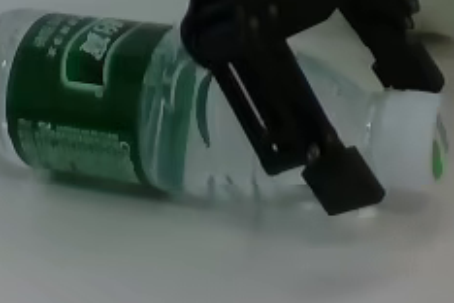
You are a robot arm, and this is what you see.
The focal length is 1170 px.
### The arm must reach the white cap @ <406, 134>, starting from the bottle @ <70, 96>; which direction across the image is that, left or right?
Right.

### If the white cap @ <406, 134> slid into the bottle @ <70, 96>, which way would the bottle @ <70, 96> get knocked from the camera's view, left or right?
Left.

